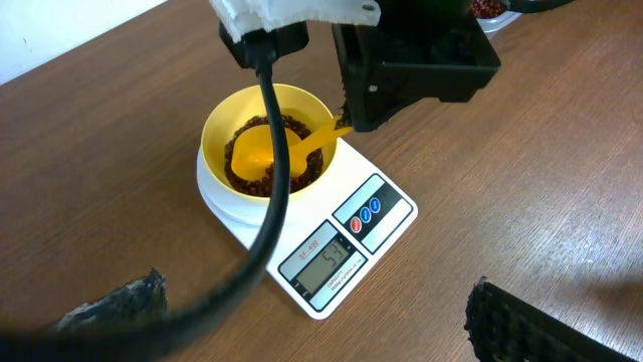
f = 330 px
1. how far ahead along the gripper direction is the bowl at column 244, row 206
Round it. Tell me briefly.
Looks like 19 cm.
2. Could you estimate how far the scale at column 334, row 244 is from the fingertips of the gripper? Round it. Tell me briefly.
22 cm, roughly.
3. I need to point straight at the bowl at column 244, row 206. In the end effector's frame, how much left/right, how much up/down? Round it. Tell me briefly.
Move the gripper 7 cm left and 8 cm down.
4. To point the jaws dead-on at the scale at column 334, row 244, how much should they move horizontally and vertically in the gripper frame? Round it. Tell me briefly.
Shift 1 cm right and 12 cm down.
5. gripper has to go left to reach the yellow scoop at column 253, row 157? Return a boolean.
true
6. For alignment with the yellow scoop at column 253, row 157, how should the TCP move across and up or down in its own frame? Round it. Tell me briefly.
Move the gripper 6 cm left and 3 cm down.
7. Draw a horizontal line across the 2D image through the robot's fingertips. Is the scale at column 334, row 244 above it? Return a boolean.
True.
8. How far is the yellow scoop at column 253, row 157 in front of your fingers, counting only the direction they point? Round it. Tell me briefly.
Looks like 19 cm.
